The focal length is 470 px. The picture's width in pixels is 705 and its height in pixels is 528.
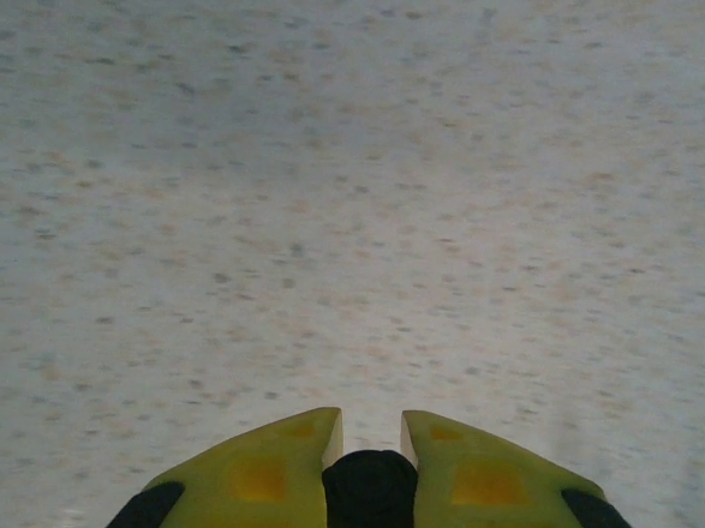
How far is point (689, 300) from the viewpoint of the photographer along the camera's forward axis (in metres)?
0.185

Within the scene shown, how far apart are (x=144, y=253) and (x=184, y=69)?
59 mm

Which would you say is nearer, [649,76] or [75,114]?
[75,114]

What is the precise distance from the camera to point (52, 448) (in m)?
0.155

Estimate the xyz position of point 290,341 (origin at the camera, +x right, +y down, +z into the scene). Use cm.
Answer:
(-2.2, 2.7, 16.3)

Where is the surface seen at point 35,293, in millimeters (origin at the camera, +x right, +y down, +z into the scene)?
(-100, 9, 148)

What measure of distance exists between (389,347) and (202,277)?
69 millimetres

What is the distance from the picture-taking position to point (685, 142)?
176 mm

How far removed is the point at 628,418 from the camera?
18.8 centimetres

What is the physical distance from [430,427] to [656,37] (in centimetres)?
17.4

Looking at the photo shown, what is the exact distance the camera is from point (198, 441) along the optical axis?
16.2 cm

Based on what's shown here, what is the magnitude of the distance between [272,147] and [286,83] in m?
0.021

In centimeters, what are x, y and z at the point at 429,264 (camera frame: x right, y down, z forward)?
(2.7, 0.0, 16.7)

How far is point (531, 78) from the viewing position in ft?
0.536

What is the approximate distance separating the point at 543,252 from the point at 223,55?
0.130 meters

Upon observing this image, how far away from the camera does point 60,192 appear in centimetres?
14.5

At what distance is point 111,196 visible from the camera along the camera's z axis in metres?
0.148

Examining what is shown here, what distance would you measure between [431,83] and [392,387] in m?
0.108

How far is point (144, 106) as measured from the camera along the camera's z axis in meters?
0.146
